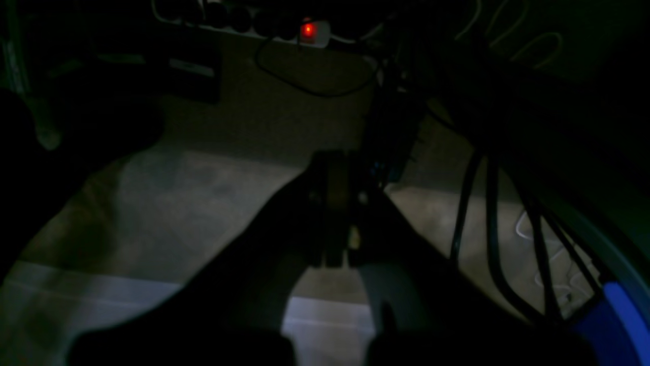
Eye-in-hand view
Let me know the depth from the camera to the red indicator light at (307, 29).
47.1 cm
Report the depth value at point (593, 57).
60.1 cm
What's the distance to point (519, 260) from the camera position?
89.6 cm
